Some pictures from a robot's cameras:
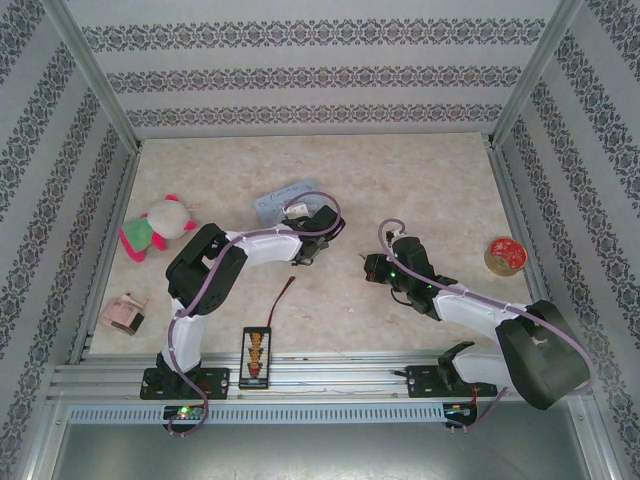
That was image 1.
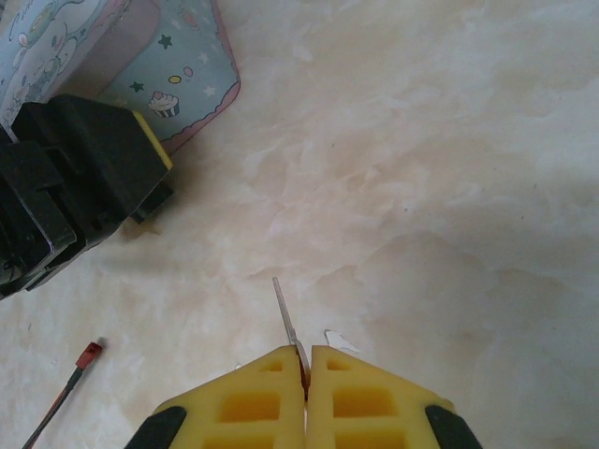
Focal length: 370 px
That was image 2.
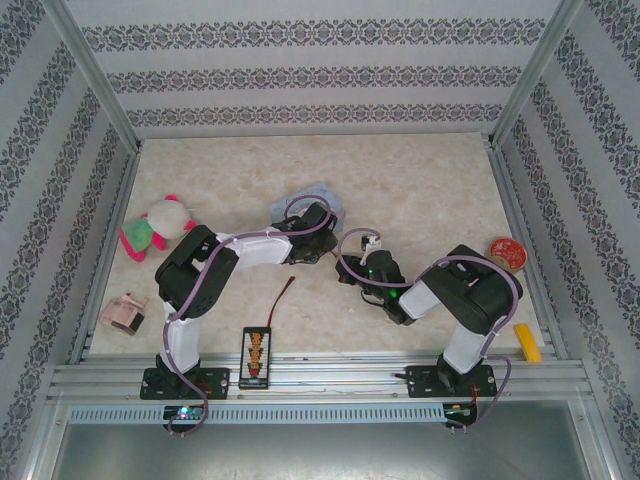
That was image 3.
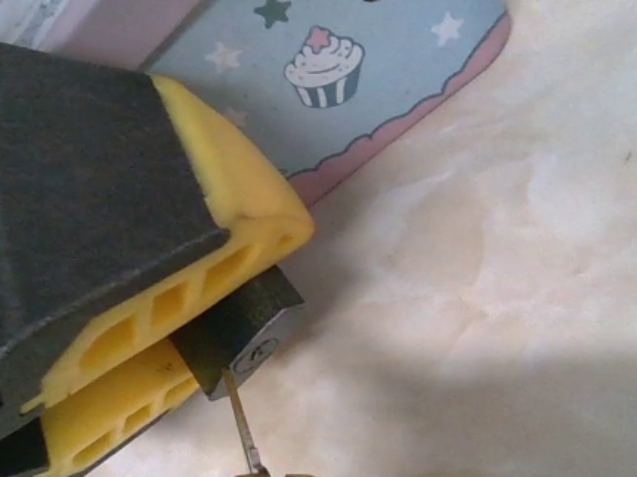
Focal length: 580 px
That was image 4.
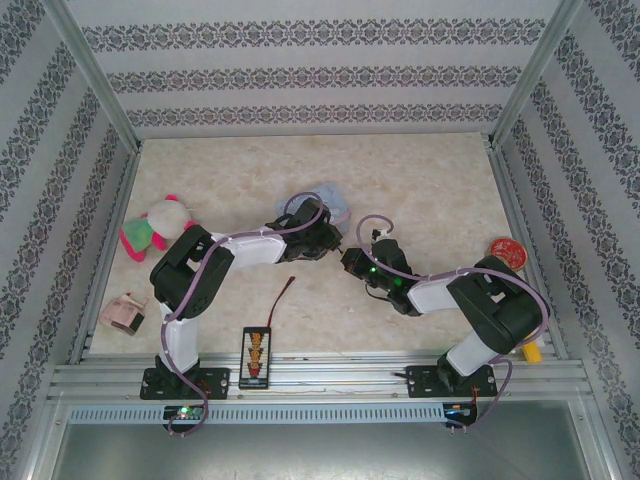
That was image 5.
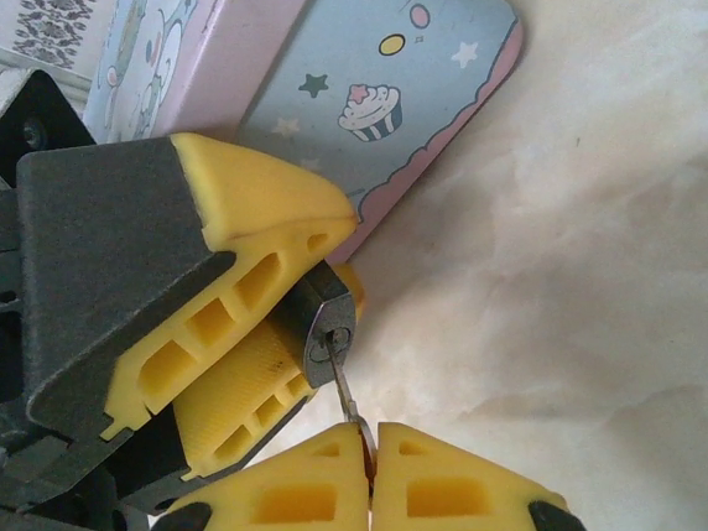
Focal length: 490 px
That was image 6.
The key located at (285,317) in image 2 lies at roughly 16.1 cm from the camera.
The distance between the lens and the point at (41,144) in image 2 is 15.6 cm.
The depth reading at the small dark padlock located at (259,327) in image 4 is 11.1 cm.
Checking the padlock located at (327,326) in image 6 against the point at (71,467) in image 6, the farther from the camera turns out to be the padlock located at (327,326) in image 6.
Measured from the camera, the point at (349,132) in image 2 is 16.9 cm away.
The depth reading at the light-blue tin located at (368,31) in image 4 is 12.5 cm.
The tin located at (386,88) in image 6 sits 12.5 cm from the camera.
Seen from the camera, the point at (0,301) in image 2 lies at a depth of 34.1 cm.
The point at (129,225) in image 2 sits 25.2 cm from the camera.
